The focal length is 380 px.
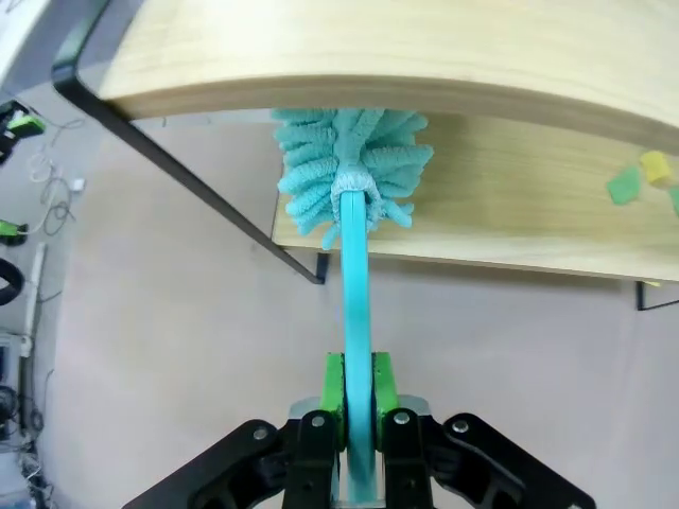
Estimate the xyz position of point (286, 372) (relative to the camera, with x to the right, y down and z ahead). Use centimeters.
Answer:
(-5.7, 12.2, 41.2)

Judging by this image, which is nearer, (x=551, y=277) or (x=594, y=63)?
(x=594, y=63)

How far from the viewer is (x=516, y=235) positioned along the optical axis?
247 millimetres

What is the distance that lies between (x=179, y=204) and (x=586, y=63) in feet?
1.583

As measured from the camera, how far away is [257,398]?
16.16 inches

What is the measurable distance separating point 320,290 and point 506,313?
0.208 meters

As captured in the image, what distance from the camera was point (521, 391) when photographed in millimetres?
370

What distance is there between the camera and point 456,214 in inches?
10.08

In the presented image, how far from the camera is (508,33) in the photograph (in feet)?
0.264

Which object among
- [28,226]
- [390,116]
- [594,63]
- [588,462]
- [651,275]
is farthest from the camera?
[28,226]

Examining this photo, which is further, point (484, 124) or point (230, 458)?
point (484, 124)

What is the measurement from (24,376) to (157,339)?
176.0cm

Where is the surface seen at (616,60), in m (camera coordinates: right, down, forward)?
(0.078, -0.056, 0.075)

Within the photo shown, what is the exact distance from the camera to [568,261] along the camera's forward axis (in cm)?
23.8

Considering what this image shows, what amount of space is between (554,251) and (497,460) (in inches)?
7.95

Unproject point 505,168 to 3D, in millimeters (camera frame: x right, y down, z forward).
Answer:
(123, -70, 258)

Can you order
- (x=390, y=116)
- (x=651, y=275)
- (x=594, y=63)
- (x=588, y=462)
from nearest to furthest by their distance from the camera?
(x=594, y=63) < (x=390, y=116) < (x=651, y=275) < (x=588, y=462)

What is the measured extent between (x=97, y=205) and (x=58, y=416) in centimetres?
33.4

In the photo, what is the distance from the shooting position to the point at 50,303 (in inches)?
59.39

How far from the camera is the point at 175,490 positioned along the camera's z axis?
0.077 m

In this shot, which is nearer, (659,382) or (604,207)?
(604,207)

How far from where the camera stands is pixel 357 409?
0.120 meters

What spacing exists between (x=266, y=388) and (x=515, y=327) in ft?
0.934
